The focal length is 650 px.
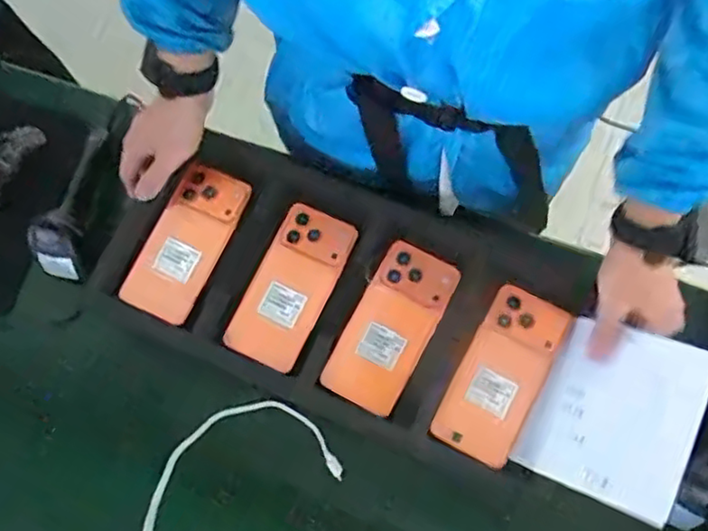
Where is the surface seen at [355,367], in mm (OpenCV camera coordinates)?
(1, 99, 631)

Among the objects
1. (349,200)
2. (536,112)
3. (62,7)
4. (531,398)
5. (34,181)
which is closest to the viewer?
(536,112)

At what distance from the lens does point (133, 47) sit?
2064mm

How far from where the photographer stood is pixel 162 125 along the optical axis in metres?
0.64

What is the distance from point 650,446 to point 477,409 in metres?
0.15

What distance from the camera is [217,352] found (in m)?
0.64

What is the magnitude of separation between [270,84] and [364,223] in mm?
177

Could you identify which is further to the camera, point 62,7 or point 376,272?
point 62,7

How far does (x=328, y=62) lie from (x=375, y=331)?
0.26 metres

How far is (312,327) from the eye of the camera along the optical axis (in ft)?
2.12

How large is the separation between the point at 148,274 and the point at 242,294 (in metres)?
0.10

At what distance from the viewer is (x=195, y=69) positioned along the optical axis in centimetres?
60.2

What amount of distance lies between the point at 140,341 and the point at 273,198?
0.20 metres

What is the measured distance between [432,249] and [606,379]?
20.2cm

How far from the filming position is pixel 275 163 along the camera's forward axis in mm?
686

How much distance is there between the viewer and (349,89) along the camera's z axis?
1.832 feet

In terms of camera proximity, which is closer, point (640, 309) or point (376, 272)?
point (640, 309)

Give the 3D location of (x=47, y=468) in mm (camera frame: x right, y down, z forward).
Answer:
(-284, 188, 602)

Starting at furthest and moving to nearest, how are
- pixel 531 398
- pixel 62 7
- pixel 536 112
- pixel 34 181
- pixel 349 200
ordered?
pixel 62 7 > pixel 34 181 > pixel 349 200 > pixel 531 398 > pixel 536 112

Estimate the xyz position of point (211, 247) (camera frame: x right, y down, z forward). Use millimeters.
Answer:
(-147, -18, 671)

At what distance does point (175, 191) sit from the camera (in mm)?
684

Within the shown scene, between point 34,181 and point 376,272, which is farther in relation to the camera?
point 34,181

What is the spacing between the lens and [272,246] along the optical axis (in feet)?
2.19
